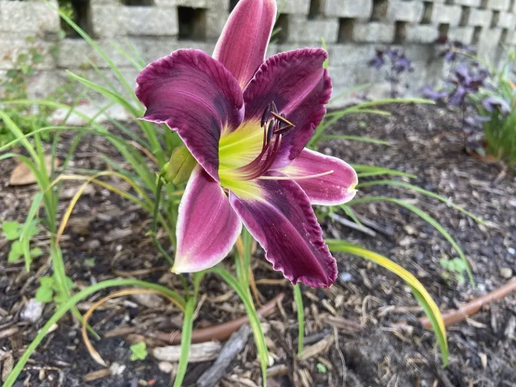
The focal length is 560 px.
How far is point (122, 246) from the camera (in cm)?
56.3
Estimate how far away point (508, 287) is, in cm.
59.9
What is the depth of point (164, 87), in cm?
32.9
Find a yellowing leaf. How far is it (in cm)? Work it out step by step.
Pixel: (410, 281)
Endpoints: (328, 239), (447, 342)
Size in the image = √((447 − 328)² + (342 − 239)²) = 157 px
Physical size ≈ 12.8 cm
Distance from the camera = focal length × physical size ÷ size in the image = 560 × 12.8 ÷ 157 = 45.7 cm
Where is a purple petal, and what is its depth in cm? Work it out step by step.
Pixel: (193, 101)
Endpoints: (162, 58), (217, 179)
Size in the image = √((217 − 162)² + (179 − 58)²) = 133 px
Physical size ≈ 8.1 cm
Distance from the camera = focal length × physical size ÷ size in the image = 560 × 8.1 ÷ 133 = 34.1 cm
